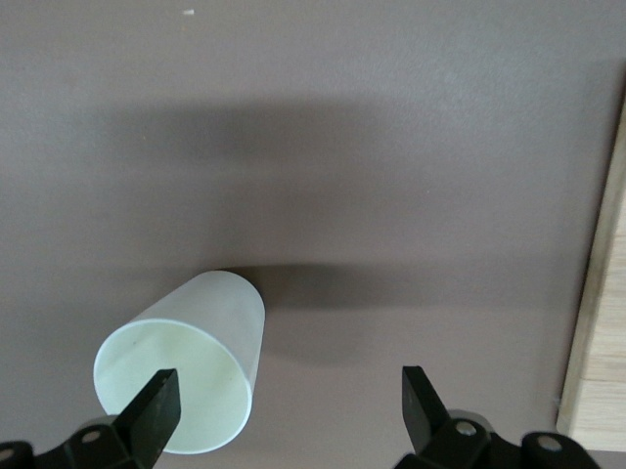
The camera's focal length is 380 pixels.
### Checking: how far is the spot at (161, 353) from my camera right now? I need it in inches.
I'd say 8.7 inches.

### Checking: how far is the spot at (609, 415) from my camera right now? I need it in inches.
I'd say 9.3 inches.

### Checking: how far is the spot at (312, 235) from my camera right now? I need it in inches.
I'd say 9.1 inches.

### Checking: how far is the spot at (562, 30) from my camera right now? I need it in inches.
I'd say 7.4 inches.

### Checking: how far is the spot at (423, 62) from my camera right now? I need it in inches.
I'd say 7.8 inches.

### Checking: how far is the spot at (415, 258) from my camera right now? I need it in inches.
I'd say 9.1 inches.

